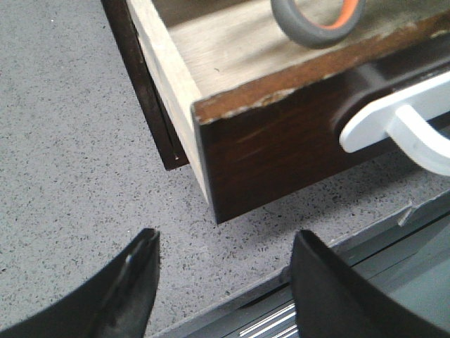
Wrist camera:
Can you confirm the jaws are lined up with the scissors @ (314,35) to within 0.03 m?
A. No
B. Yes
A
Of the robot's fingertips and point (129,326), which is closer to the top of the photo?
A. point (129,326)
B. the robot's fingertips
B
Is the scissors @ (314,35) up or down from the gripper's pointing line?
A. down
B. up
B
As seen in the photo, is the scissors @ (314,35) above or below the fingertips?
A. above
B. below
A
